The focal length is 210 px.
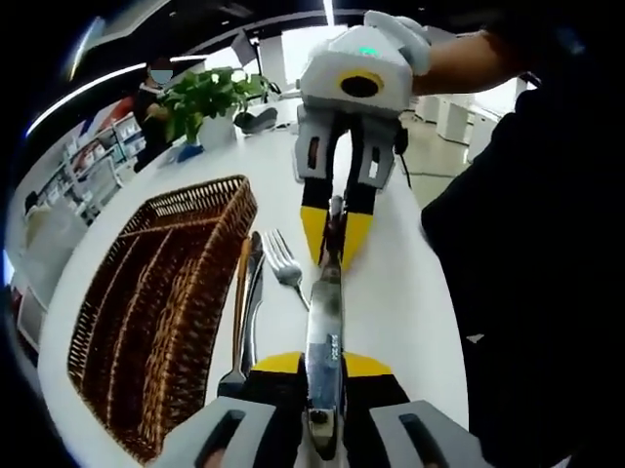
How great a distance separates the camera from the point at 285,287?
0.657ft

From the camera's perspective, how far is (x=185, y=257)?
8.69 inches

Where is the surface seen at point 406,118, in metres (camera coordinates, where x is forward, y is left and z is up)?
(3.202, -1.627, 2.647)

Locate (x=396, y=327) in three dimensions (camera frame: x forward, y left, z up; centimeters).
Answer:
(16.2, -6.3, -6.4)

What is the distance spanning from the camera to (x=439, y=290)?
0.590 feet

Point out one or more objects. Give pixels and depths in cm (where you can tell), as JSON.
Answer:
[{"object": "white table", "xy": [410, 322], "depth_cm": 16.3}, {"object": "fork", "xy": [283, 263], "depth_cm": 21.9}, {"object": "potted plant", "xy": [205, 98], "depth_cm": 40.3}, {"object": "wicker cutlery tray", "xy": [161, 311], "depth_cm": 17.3}, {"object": "single table knife", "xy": [324, 336]}]

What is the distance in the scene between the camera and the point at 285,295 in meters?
0.194

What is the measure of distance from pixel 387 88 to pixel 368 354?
190mm

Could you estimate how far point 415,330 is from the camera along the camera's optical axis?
158mm

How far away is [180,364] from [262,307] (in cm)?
9.7

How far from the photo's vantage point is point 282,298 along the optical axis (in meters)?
0.192

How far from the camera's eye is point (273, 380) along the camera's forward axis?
0.076m

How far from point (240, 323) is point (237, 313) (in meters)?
0.010

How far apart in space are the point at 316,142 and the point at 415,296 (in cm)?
16.1

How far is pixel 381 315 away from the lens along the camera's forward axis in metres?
0.171

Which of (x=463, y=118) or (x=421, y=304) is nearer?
(x=421, y=304)

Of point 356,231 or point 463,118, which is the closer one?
point 356,231

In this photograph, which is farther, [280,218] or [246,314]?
[280,218]
